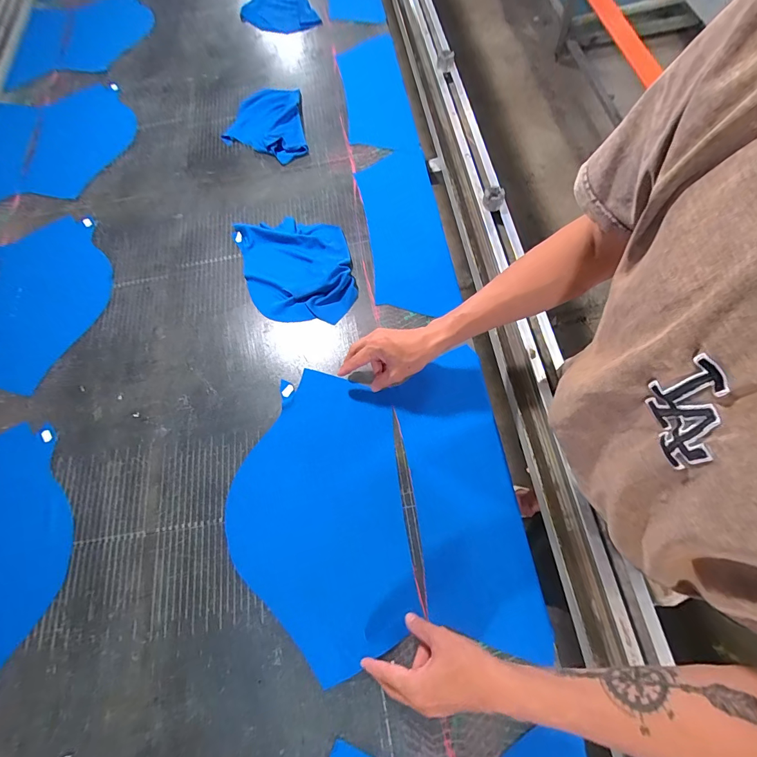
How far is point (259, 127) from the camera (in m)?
0.894
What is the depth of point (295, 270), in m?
0.714
